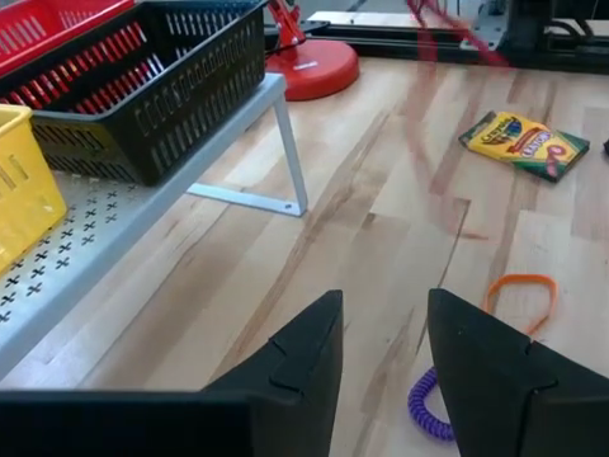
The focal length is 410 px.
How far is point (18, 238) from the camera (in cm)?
19.7
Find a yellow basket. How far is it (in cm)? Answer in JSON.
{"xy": [4, 207], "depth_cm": 18.8}
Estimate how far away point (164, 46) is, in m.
0.315
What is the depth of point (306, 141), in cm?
49.8
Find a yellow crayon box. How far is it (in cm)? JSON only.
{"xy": [505, 137], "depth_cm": 43.6}
